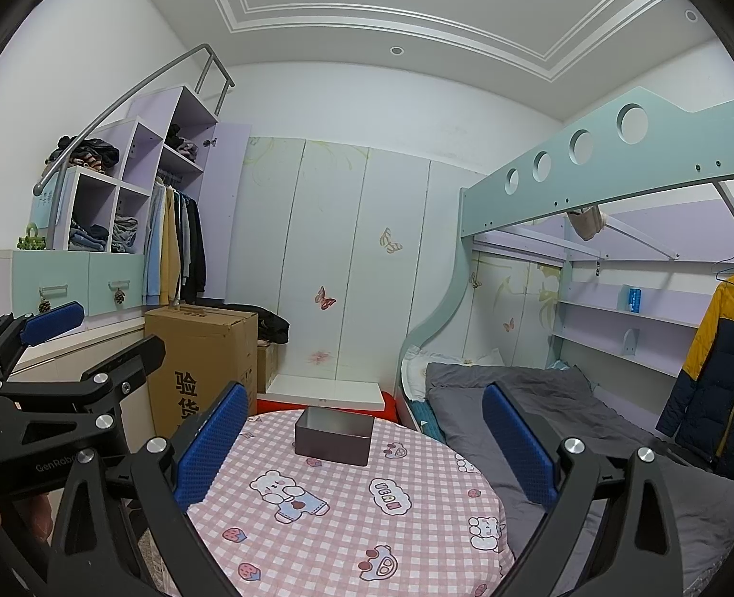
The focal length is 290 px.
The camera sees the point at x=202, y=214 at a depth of 5 ft.
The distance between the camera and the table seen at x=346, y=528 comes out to 1 ft.
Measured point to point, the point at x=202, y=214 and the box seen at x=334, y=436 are 5 ft apart.
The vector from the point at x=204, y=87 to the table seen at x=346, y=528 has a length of 8 ft.
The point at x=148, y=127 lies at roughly 3 ft from the camera.
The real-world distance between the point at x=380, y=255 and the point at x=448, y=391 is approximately 3 ft.
